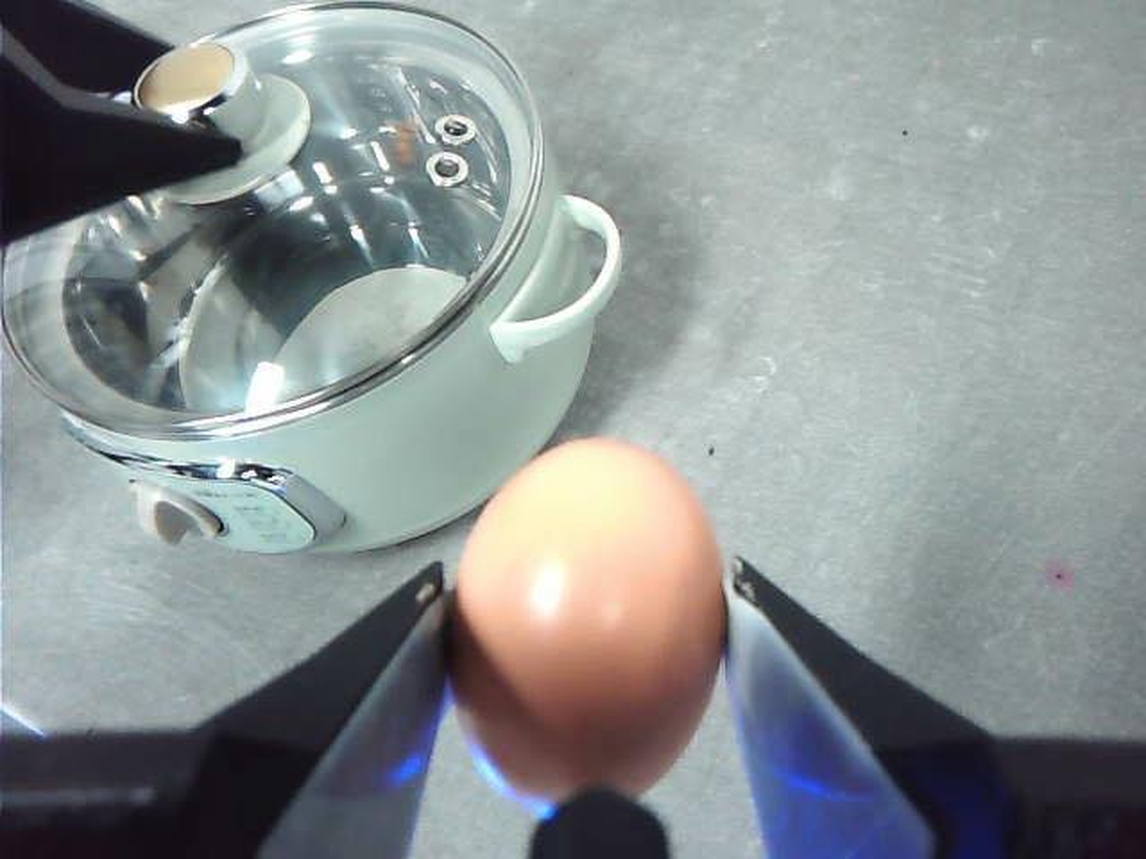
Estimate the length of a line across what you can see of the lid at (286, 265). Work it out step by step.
Real span ≈ 14.5 cm
Edges: (203, 42), (336, 397)
Span in pixels = √((336 − 203)² + (397 − 42)²) = 379 px
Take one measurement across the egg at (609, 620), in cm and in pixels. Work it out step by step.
Real span ≈ 4.0 cm
Edges: (452, 620), (726, 620)
Span in pixels = 726 − 452 = 274 px
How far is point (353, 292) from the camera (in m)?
0.47
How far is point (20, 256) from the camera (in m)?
0.37
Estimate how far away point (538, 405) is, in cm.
36.9
